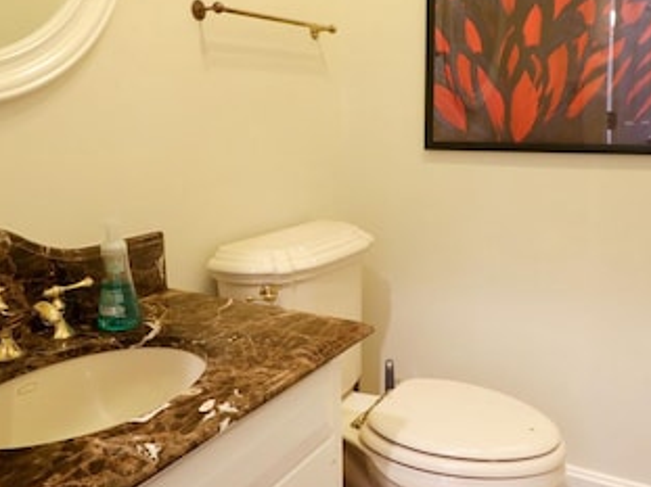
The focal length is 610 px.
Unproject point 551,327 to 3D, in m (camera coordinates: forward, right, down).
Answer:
(1.80, 0.67, 0.25)

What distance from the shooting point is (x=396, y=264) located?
203 cm

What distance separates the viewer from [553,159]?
1.71 meters

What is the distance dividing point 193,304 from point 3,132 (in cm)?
48

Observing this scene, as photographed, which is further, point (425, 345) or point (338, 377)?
point (425, 345)

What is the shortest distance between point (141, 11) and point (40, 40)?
10.2 inches

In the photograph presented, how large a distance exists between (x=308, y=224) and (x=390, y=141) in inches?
16.5

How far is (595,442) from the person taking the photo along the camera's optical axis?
179 centimetres

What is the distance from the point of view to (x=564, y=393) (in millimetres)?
1813

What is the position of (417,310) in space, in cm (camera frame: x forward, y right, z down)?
(202, 31, 22)

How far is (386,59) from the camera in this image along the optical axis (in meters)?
1.92

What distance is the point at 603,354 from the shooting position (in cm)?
173

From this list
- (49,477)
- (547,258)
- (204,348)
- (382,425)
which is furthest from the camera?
(547,258)

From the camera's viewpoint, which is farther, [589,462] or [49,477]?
[589,462]

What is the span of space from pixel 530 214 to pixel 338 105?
0.71 m

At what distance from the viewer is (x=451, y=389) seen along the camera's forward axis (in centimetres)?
160

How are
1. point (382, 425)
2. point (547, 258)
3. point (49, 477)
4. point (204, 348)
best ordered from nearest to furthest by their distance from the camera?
point (49, 477), point (204, 348), point (382, 425), point (547, 258)

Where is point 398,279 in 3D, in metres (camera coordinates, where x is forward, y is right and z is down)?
(2.04, 0.25, 0.12)

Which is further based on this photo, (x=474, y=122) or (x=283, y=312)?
(x=474, y=122)

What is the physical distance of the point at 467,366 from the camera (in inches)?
77.4

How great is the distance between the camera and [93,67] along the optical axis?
1.24 metres

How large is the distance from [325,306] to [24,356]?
742mm

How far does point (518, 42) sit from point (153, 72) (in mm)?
983
